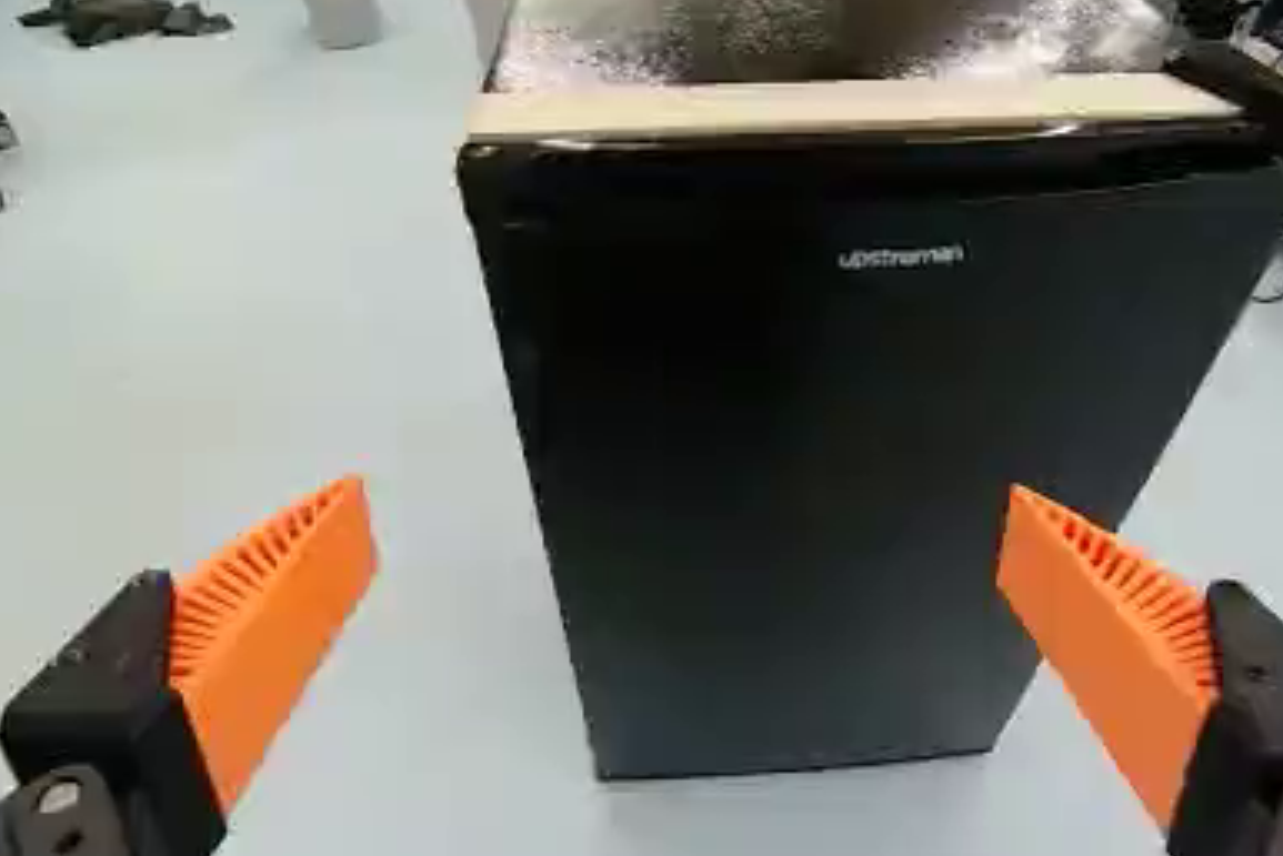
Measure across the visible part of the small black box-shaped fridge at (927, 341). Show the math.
Actual size ≈ 45.9 cm
Edges: (504, 362), (1233, 326)
Apparent size = √((1233 - 504)² + (362 - 326)²) = 730 px
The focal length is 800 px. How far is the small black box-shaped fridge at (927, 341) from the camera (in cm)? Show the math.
Distance = focal length · actual size / apparent size = 800 · 45.9 / 730 = 50.3 cm
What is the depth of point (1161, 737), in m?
0.123
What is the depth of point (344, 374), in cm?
143.8
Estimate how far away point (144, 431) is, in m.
1.337
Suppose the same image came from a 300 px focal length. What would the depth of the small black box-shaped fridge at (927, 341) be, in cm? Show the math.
Distance = focal length · actual size / apparent size = 300 · 45.9 / 730 = 18.9 cm
